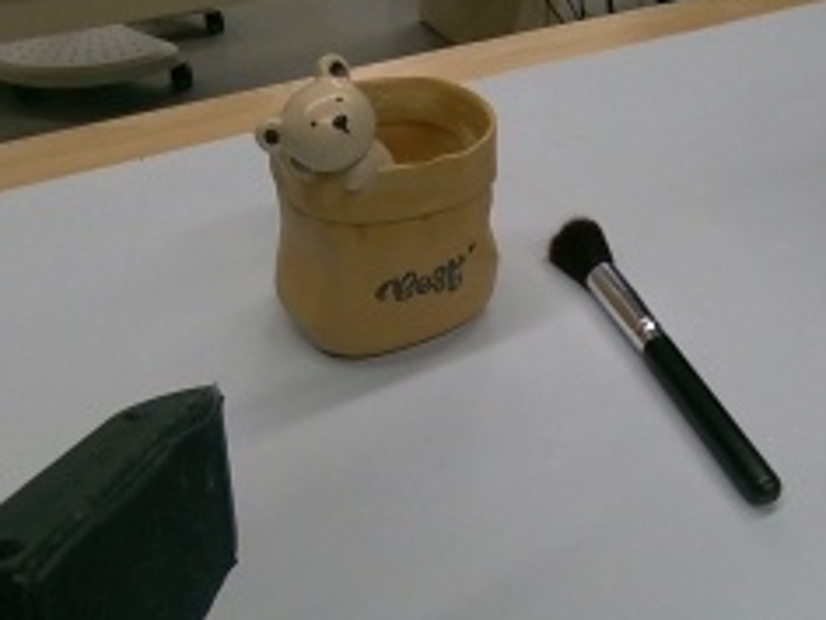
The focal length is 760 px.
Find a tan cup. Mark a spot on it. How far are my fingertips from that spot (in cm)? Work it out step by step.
Where the fingertips would meet: pixel (552, 426), depth: about 11.4 cm
Tan cup: pixel (386, 257), depth: about 25.5 cm
Forward = object depth - fingertip depth = 25.5 - 11.4 = 14.1 cm
Right of the fingertips: about -4.3 cm
Down from the fingertips: about -4.7 cm
Straight-line distance = sqrt(forward^2 + right^2 + down^2) = sqrt(14.1^2 + (-4.3)^2 + (-4.7)^2) = 15.5 cm
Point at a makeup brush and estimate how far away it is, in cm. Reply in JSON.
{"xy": [575, 250], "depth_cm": 31.9}
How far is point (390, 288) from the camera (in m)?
0.26
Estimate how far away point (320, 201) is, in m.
0.24
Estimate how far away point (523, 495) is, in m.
0.24
